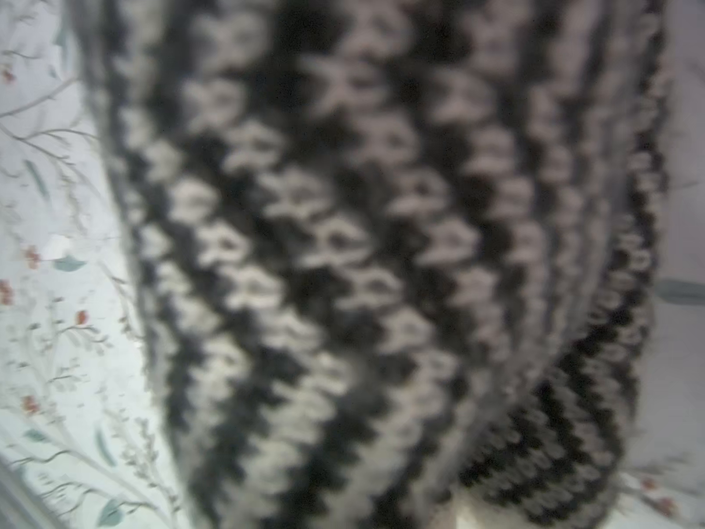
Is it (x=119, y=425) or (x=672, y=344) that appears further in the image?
(x=119, y=425)

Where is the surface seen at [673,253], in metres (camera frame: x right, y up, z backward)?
(0.093, 0.003, -0.095)

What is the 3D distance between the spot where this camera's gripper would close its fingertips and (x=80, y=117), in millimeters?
194

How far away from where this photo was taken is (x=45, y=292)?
6.80 inches

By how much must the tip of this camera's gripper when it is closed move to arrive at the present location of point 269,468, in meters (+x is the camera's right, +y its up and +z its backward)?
(-0.004, 0.022, 0.055)

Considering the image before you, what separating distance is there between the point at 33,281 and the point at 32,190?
55 mm

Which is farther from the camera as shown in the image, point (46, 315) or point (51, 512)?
point (51, 512)

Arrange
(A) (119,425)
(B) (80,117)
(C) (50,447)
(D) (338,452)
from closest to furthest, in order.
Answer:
(D) (338,452) < (B) (80,117) < (A) (119,425) < (C) (50,447)

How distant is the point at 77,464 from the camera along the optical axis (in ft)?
0.608

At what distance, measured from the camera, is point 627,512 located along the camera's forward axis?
10.5 centimetres

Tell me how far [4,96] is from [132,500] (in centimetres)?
24.6

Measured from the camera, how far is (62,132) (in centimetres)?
15.2

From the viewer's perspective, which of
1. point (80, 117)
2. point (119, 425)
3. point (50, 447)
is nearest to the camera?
point (80, 117)

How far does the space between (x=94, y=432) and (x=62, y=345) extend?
5.6 cm

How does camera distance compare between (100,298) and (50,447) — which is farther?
(50,447)

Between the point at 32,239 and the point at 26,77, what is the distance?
0.089 metres

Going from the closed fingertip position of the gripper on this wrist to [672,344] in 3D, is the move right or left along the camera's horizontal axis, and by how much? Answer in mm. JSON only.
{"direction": "right", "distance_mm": 101}

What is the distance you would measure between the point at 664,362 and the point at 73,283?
27.0 cm

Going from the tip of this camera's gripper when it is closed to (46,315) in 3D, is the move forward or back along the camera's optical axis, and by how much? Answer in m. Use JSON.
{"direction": "forward", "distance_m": 0.079}

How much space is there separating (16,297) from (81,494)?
134 millimetres

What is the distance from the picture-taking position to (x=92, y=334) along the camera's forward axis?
16.5cm

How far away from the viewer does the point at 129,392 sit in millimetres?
163

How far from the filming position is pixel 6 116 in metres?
0.163

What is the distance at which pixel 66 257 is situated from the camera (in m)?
0.163

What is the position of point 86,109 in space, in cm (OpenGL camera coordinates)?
(-14.3, 7.8, -14.5)

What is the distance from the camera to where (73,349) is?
171mm

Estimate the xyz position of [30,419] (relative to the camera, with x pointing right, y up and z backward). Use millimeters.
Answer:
(-233, -104, -194)
